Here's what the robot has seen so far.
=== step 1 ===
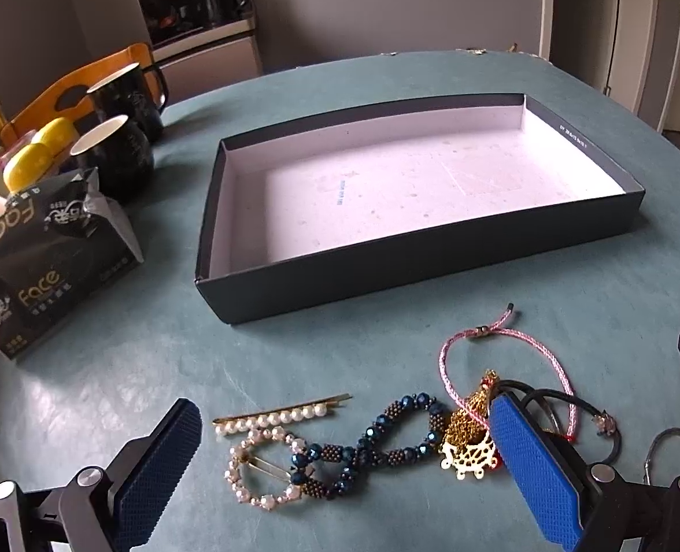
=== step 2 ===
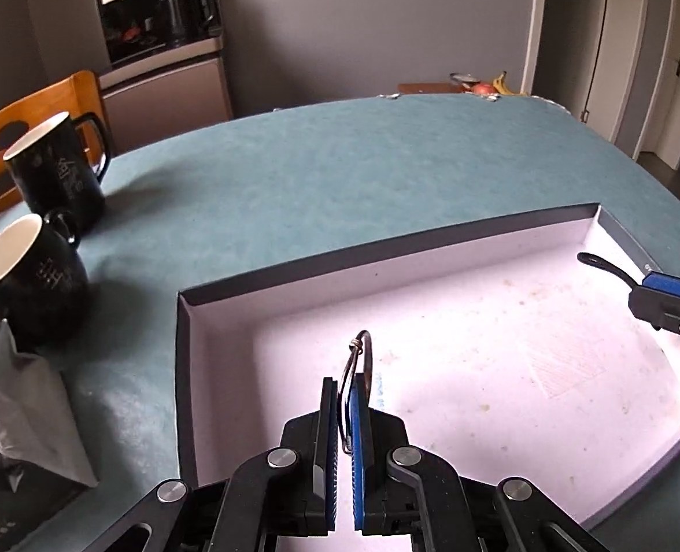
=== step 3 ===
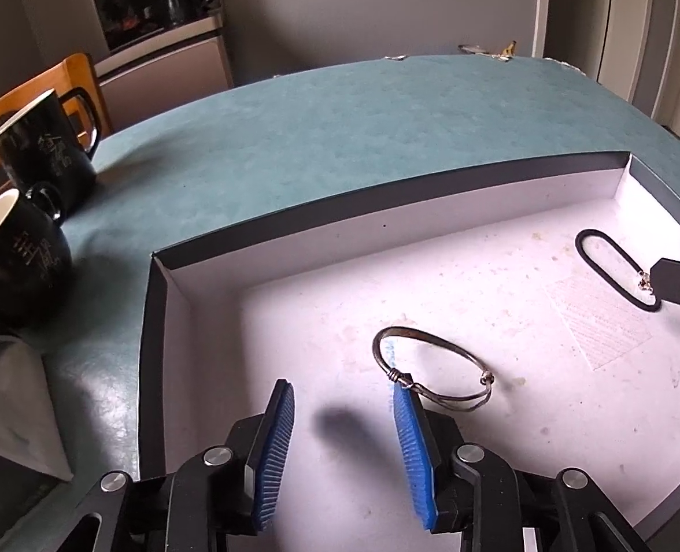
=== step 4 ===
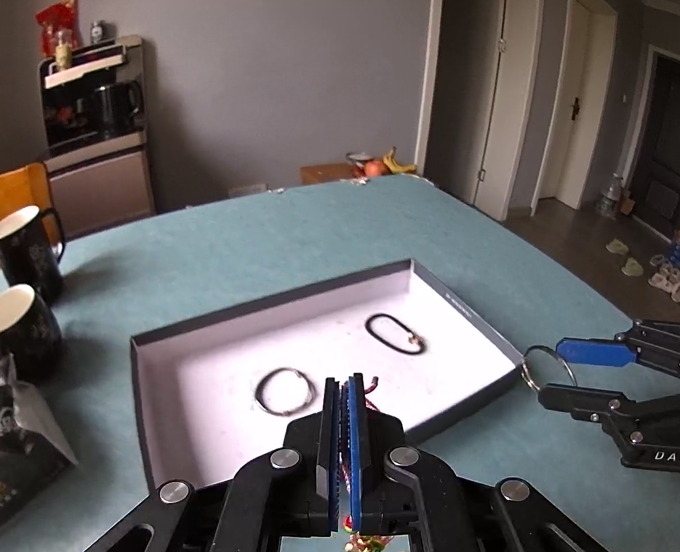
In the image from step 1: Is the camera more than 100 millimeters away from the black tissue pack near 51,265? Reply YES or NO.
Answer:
YES
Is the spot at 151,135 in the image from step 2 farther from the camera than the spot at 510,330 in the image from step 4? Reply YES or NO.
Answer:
YES
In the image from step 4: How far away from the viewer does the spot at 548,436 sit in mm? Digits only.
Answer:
238
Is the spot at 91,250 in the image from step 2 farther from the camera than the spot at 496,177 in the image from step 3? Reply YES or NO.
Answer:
YES
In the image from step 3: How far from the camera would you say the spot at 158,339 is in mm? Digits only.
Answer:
126
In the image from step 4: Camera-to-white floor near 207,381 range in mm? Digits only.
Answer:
276
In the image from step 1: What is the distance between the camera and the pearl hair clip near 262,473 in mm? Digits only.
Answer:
140
